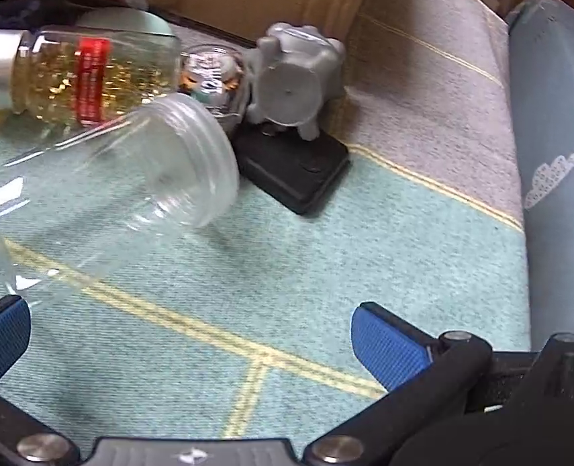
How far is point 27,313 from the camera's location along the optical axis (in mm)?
118

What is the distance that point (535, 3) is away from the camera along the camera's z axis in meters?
0.964

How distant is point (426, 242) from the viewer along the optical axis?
0.249 meters

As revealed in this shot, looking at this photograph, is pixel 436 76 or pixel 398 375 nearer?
pixel 398 375

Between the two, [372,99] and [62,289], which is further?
[372,99]

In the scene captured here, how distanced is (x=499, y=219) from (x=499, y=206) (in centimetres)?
1.1

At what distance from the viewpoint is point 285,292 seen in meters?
0.208

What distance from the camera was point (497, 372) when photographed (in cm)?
9.2

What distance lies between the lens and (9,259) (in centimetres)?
17.3

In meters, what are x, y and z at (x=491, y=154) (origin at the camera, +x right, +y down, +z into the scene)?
(0.138, -0.048, 0.311)

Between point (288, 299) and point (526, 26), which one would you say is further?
point (526, 26)

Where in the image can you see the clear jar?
(109, 191)

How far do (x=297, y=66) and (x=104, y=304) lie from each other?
13.2 cm

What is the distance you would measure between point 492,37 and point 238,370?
424mm

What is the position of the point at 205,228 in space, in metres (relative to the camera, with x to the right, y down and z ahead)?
(-0.035, -0.002, 0.211)

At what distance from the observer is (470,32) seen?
411 millimetres

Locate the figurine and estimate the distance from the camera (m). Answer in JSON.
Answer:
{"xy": [297, 80], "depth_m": 0.221}

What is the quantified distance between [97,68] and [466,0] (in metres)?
0.416

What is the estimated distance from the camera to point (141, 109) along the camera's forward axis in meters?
0.189
